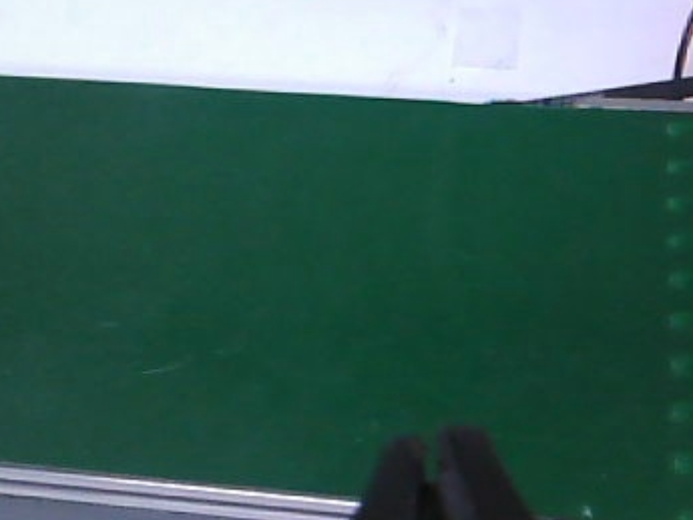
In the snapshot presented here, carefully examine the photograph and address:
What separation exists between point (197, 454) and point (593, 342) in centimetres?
11.9

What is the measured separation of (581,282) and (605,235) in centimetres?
1.9

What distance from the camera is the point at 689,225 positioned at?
0.31m

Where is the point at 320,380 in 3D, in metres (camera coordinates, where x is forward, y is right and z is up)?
(0.294, -0.008, -0.036)

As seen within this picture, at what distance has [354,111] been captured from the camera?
1.155 feet

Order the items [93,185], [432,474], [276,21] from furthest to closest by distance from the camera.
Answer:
[276,21], [93,185], [432,474]

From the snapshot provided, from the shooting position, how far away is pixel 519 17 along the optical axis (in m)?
0.47

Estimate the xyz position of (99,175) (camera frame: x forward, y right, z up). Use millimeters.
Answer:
(352, -85, 29)

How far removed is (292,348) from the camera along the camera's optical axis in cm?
30.2

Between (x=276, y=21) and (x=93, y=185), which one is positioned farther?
(x=276, y=21)

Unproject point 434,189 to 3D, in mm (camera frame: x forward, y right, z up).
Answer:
(328, 29, 23)

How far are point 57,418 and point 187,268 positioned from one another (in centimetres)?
6.0

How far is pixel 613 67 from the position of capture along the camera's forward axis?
443 millimetres

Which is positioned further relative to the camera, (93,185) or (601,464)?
(93,185)

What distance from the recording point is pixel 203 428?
0.954ft

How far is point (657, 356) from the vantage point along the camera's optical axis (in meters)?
0.28

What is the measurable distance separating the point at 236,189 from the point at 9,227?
0.253 ft

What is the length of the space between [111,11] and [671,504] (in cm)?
37.4

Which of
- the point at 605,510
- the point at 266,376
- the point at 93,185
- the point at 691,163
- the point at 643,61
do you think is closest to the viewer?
the point at 605,510

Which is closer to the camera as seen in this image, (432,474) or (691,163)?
(432,474)

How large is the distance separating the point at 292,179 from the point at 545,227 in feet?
0.29

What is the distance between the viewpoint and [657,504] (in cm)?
25.9

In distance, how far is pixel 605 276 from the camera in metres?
0.30
